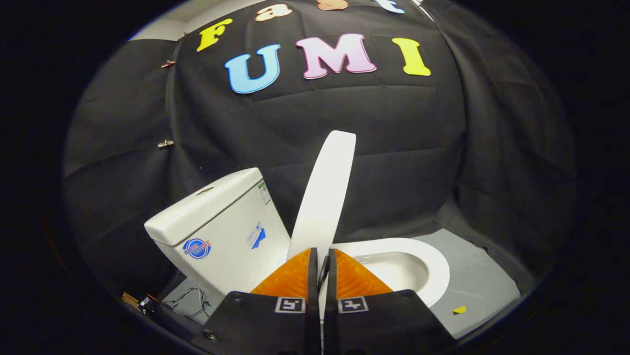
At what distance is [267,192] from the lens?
0.47 meters

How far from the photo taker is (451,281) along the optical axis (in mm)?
398

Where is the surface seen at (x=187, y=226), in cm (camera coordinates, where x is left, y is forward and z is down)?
(18.8, 20.3, 8.0)

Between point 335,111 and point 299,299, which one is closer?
point 299,299

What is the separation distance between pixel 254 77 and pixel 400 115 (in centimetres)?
72.0

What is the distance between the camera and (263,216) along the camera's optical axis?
412 mm

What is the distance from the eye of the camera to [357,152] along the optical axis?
75.1 centimetres

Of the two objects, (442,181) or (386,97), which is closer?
(386,97)

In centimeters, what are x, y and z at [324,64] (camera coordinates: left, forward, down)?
(-3.6, 65.9, -59.5)

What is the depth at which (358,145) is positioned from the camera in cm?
74.0

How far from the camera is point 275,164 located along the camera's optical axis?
80.0 centimetres

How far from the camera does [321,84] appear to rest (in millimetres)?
679

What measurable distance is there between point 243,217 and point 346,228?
672 mm

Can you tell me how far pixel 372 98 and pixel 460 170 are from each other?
2.185 feet

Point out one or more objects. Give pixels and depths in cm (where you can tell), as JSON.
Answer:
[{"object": "toilet lid", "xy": [325, 195]}, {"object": "cistern", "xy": [218, 223], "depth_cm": 26.6}, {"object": "grey floor mat", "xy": [481, 282]}, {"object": "seat", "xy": [432, 261]}]

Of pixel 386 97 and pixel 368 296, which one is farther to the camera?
pixel 386 97

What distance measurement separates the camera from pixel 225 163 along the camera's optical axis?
82.4cm

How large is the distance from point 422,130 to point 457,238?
0.64 m
